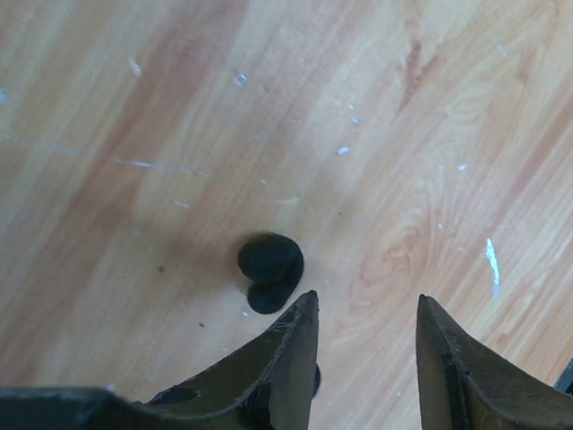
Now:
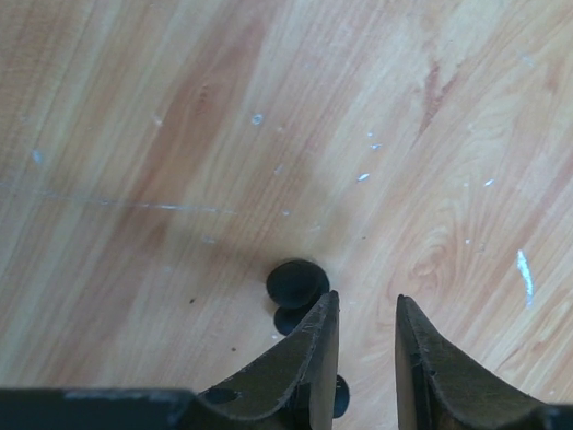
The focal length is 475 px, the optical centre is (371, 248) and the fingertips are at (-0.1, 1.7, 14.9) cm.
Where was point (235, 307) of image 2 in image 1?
[206, 280]
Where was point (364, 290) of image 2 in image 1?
[339, 269]
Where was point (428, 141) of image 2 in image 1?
[406, 120]
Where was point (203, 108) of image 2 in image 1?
[186, 62]
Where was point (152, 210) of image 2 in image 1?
[124, 166]
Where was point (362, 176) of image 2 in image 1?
[341, 150]
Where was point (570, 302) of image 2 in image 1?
[533, 295]
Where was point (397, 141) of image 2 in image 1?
[377, 117]
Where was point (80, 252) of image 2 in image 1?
[42, 206]
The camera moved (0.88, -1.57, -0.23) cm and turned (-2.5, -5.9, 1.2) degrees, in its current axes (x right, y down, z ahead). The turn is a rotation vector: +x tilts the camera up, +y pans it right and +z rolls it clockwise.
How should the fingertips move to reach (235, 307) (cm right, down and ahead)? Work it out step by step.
Same point in image 1: (206, 280)
Lens distortion: small
With the camera's turn undone = (206, 280) rotated by (2.5, 5.9, -1.2) degrees = (260, 261)
Parallax in y = 261 - 307 = -46 px
Pixels from centre = 261 - 248 = 13 px
Depth = (focal length * move down - pixels from centre * move ahead) / parallax = (475 * (-1.57) - 13 * (-0.23)) / (-46) = (-745.75 - (-2.99)) / (-46) = -742.76 / (-46) = 16.1 cm
Right of the camera = (x - centre x) * depth / focal length = (235 - 371) * 16.1 / 475 = -4.6 cm
Down from the camera = (y - centre y) * depth / focal length = (307 - 248) * 16.1 / 475 = 2.0 cm
Offset = (right, down, depth) - fingertips = (-4.6, 2.0, 16.1) - (-0.1, 1.7, 14.9) = (-4.5, 0.3, 1.2) cm
Between the fingers? maybe
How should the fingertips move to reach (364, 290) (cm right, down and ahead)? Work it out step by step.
Same point in image 1: (339, 269)
Lens distortion: small
With the camera's turn undone = (339, 269) rotated by (2.5, 5.9, -1.2) degrees = (388, 248)
Parallax in y = 248 - 290 = -42 px
Pixels from centre = 248 - 248 = 0 px
Depth = (focal length * move down - pixels from centre * move ahead) / parallax = (475 * (-1.57) - 0 * (-0.23)) / (-42) = (-745.75 - 0) / (-42) = -745.75 / (-42) = 17.8 cm
Right of the camera = (x - centre x) * depth / focal length = (364 - 371) * 17.8 / 475 = -0.3 cm
Down from the camera = (y - centre y) * depth / focal length = (290 - 248) * 17.8 / 475 = 1.6 cm
Offset = (right, down, depth) - fingertips = (-0.3, 1.6, 17.8) - (-0.1, 1.7, 14.9) = (-0.2, -0.1, 2.9) cm
Between the fingers? no
